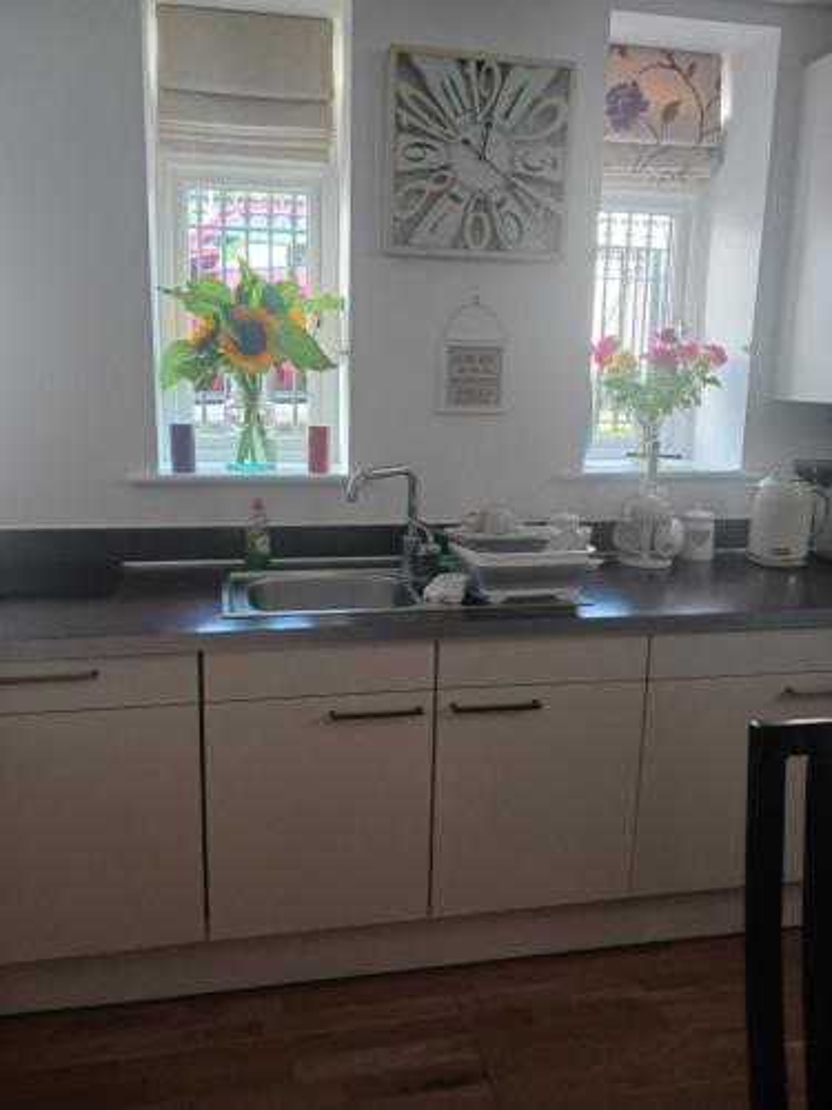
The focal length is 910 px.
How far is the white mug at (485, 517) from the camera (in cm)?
222.9
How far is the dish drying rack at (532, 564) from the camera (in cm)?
208.4
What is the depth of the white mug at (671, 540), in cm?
243.9
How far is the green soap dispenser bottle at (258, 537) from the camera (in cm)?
231.4
